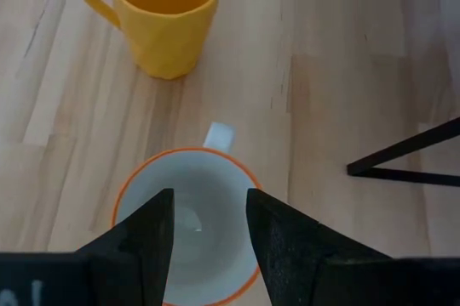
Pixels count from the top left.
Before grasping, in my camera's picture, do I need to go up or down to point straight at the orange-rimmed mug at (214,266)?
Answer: down
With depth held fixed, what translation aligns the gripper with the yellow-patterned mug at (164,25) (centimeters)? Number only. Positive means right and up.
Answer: [-2.9, 7.6]
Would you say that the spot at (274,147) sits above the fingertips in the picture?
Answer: yes
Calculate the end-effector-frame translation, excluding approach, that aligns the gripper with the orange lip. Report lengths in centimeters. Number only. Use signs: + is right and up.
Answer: [0.0, 0.5]
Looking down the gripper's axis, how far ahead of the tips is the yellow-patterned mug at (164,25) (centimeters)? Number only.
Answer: 12.4
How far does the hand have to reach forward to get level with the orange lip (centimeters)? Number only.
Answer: 5.2
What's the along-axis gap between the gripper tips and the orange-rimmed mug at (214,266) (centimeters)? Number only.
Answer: 2.7
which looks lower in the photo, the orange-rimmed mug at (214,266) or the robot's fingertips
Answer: the orange-rimmed mug at (214,266)
